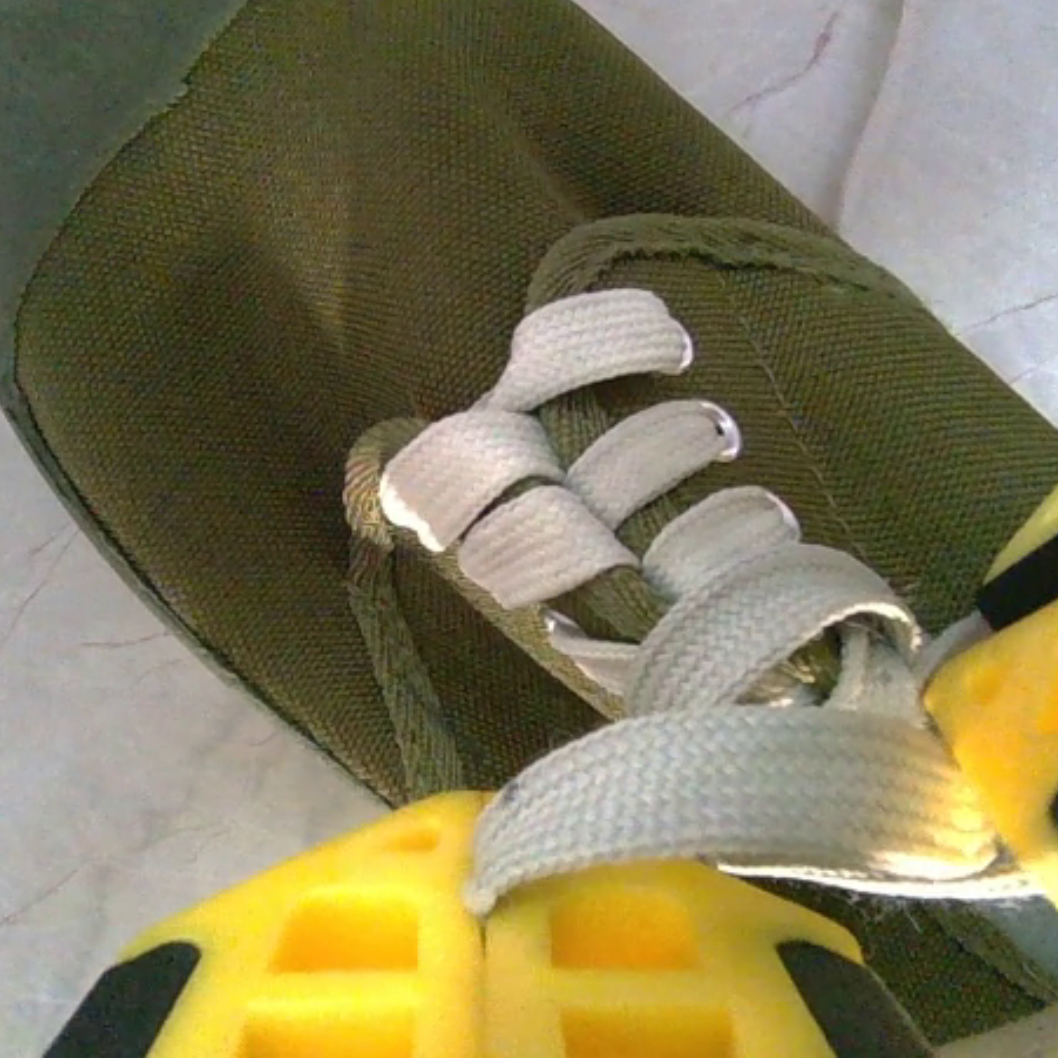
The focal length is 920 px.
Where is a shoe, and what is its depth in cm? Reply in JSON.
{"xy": [270, 191], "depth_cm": 12.0}
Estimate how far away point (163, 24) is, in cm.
11.9
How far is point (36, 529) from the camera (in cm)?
14.7
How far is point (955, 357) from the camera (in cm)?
11.0
